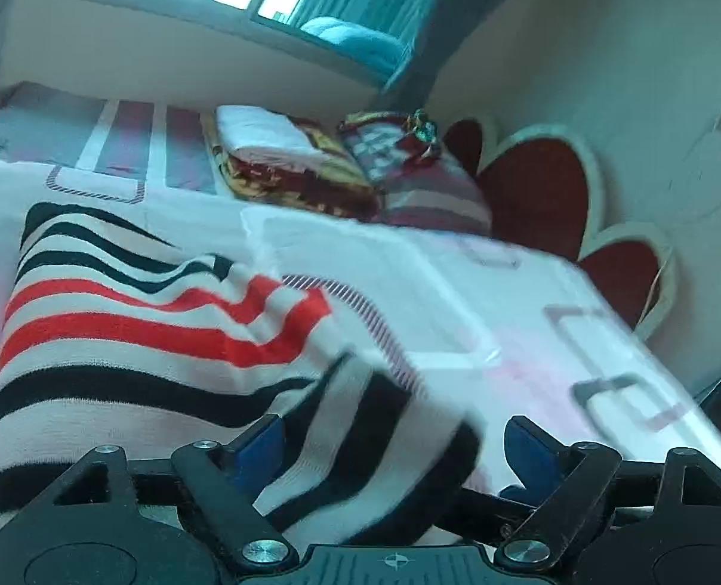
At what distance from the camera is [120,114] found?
1.368 meters

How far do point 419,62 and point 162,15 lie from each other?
1171 mm

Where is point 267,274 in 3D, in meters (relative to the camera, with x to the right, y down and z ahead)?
(-0.084, -0.017, 0.400)

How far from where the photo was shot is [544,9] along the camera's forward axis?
1774 mm

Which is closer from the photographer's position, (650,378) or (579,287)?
(650,378)

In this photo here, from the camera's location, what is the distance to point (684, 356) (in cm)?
119.6

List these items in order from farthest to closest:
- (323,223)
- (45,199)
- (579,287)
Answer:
1. (579,287)
2. (323,223)
3. (45,199)

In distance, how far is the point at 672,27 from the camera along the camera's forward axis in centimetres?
123.8

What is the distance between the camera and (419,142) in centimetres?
160.6

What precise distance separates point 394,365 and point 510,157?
1.749 metres

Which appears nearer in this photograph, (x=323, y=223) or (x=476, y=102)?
(x=323, y=223)

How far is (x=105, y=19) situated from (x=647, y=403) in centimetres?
199.2

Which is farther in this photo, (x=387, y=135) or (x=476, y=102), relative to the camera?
(x=476, y=102)

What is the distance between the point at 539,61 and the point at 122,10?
6.038 feet

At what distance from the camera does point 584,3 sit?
1588 mm

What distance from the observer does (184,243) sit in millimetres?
375

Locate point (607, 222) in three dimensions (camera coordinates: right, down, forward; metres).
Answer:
(0.923, -0.281, 1.489)

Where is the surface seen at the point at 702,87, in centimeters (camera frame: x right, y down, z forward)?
(123.6, -79.7, 116.1)

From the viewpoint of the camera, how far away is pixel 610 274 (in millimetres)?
1430

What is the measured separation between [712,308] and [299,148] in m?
1.440

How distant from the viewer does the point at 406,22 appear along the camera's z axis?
2.760 m

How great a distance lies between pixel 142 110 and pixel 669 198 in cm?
198.3

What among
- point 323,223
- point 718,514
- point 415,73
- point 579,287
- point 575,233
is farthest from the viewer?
point 415,73
